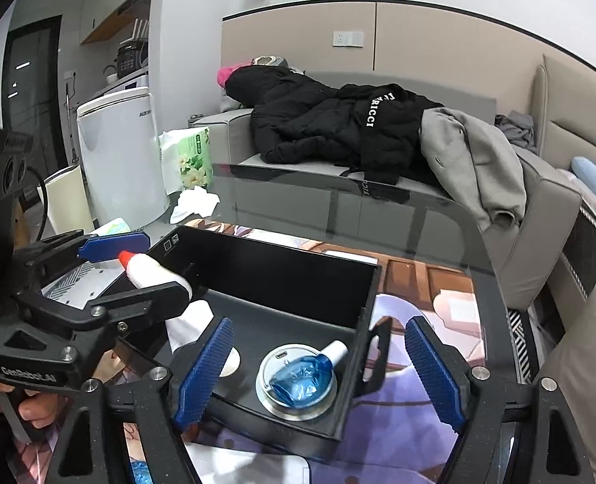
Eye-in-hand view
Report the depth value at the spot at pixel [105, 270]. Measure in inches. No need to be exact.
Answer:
About 11 inches from the camera.
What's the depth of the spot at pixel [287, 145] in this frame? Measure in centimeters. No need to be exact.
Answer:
I'd say 83 centimeters.
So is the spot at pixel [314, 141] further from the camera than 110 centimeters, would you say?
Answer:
no
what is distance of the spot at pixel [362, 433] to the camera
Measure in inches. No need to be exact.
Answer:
Around 5 inches.
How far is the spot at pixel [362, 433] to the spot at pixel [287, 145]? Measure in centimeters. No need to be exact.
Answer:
It's about 82 centimeters.
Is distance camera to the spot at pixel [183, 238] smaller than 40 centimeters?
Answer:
yes
